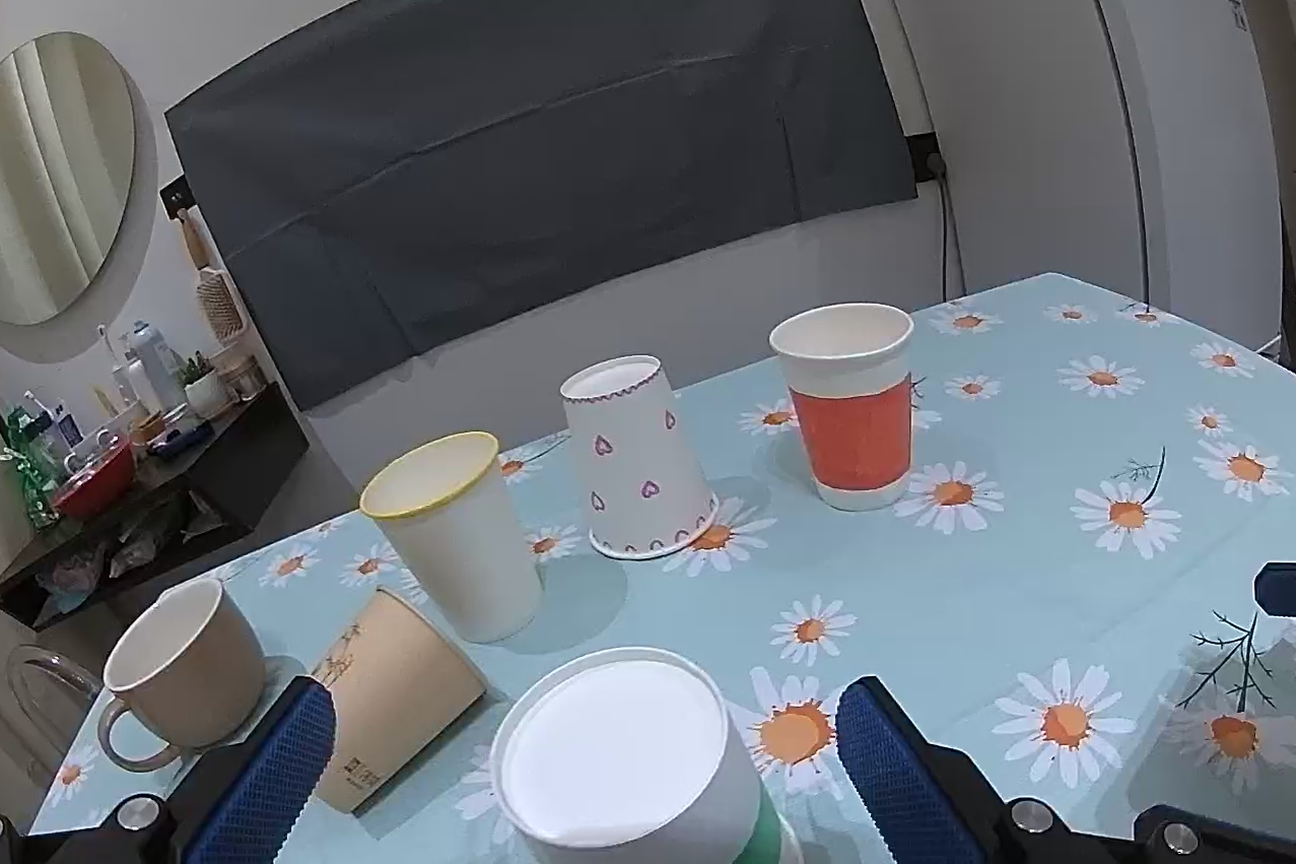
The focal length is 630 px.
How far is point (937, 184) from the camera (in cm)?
89.0
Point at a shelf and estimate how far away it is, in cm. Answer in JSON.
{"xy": [157, 497], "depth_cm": 73.6}
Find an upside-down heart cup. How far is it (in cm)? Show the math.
Location: (639, 462)
Edges: (598, 364), (665, 554)
Size in the image = sqrt((665 - 598)**2 + (554 - 364)**2) = 201 px
Real size ~ 10.6 cm
Distance from the camera = focal length * real size / size in the image = 630 * 10.6 / 201 = 33.2 cm
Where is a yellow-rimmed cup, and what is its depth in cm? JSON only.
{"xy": [462, 548], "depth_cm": 28.1}
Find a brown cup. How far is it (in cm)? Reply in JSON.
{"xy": [391, 711], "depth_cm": 23.4}
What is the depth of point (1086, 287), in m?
0.43
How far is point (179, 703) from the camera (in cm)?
27.7
